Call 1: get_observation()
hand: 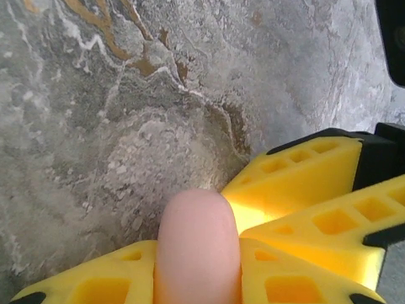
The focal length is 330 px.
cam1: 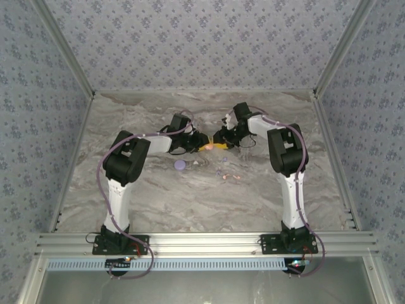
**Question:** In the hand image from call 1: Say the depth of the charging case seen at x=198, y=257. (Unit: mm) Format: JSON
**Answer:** {"answer_mm": 69}

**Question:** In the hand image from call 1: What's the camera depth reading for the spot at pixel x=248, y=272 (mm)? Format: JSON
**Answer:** {"answer_mm": 73}

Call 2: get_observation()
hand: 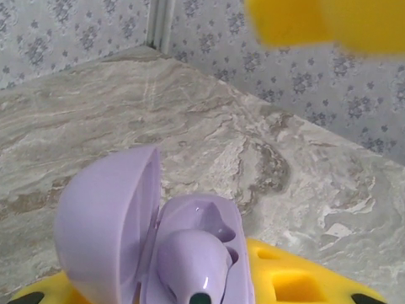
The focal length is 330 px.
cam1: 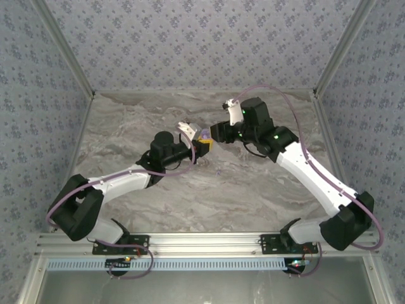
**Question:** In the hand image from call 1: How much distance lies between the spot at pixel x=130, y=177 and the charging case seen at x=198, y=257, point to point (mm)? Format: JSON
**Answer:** {"answer_mm": 35}

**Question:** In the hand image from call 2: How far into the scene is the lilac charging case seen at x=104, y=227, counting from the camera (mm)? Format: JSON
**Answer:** {"answer_mm": 54}

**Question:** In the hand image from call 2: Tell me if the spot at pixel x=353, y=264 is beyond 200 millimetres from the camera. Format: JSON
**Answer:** {"answer": true}

